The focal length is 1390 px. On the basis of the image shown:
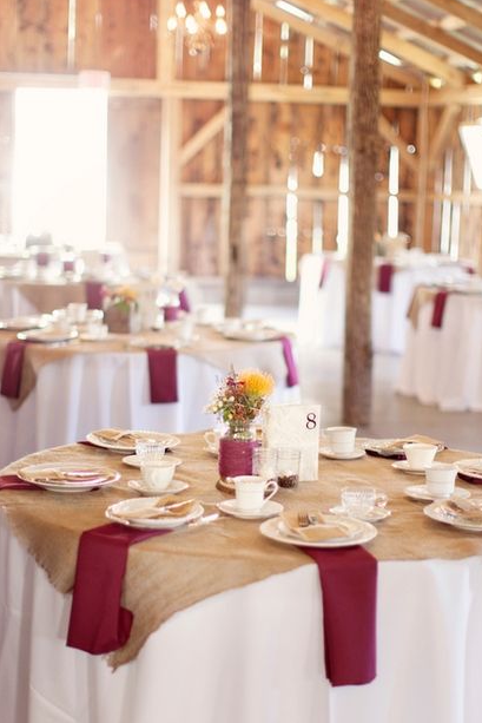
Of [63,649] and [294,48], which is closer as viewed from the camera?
[63,649]

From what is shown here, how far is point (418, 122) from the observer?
14.6 metres

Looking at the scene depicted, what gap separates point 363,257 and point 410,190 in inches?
272

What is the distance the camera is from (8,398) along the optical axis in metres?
6.03

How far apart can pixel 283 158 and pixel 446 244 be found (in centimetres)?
192

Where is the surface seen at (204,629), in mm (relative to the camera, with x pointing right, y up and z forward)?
(-77, -565, 2926)

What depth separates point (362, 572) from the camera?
291 cm

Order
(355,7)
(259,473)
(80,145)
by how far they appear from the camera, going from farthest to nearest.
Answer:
(80,145) → (355,7) → (259,473)

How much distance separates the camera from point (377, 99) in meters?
7.86

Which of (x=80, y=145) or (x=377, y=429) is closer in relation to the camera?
(x=377, y=429)

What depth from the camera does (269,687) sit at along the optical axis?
2.94 meters

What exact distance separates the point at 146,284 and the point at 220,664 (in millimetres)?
3945

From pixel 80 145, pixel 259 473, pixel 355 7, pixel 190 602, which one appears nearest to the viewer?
pixel 190 602

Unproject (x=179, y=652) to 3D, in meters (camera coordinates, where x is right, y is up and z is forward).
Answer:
(-0.13, -0.61, 2.92)

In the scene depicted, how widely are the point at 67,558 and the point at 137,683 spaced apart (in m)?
0.32

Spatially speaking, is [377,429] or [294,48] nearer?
[377,429]

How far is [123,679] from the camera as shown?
3.01m

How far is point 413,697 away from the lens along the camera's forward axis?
3021mm

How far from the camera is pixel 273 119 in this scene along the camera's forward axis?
14.5m

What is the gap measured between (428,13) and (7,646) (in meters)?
9.90

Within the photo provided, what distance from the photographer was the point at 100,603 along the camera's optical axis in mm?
2986

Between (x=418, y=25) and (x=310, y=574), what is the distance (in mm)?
9894

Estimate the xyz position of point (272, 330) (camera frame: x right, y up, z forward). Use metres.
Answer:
(0.15, 0.14, 6.56)
